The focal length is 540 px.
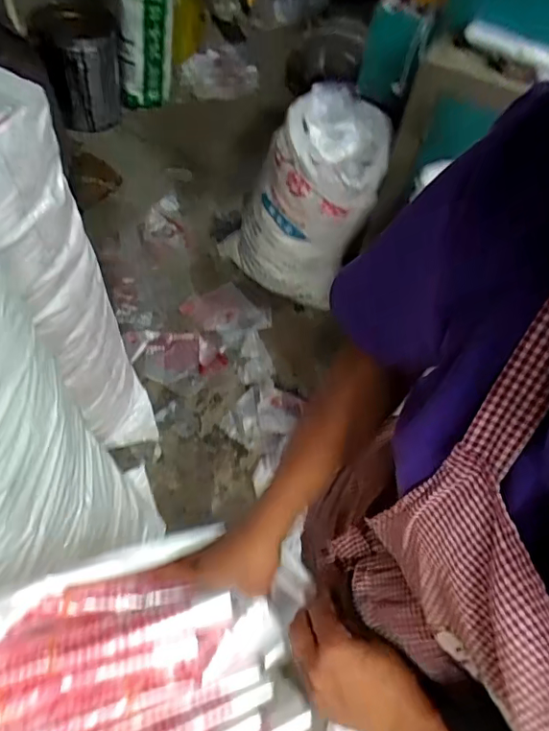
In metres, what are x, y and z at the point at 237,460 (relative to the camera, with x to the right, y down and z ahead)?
(-0.092, 0.237, 1.333)

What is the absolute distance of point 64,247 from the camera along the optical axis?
92.7 centimetres

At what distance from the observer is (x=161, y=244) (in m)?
1.756

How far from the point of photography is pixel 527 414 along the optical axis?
0.232 m

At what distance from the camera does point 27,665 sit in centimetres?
44.7

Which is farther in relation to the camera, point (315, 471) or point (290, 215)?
point (290, 215)

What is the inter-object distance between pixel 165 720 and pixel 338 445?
276 millimetres

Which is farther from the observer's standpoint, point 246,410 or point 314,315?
point 314,315

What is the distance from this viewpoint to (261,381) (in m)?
1.447

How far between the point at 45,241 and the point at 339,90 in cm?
91.4

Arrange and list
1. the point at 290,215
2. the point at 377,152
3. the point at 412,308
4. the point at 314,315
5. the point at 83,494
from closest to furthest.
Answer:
the point at 412,308 < the point at 83,494 < the point at 377,152 < the point at 290,215 < the point at 314,315

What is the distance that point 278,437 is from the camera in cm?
142.5

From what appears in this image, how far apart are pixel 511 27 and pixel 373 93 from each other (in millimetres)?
319

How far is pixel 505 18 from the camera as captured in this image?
117.3 centimetres

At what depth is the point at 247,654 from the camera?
48.6 centimetres

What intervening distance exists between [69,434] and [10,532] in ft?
0.632

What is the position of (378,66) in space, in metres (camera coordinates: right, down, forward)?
(0.253, -0.727, 1.303)

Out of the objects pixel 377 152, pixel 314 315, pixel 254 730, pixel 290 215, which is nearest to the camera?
pixel 254 730

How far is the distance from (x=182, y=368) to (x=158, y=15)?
54.37 inches

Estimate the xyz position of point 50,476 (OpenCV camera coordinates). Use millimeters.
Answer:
(-317, 157, 757)

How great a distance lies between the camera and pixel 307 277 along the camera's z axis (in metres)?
1.554

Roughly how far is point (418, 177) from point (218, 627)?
3.057 ft

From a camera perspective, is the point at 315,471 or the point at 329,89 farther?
the point at 329,89
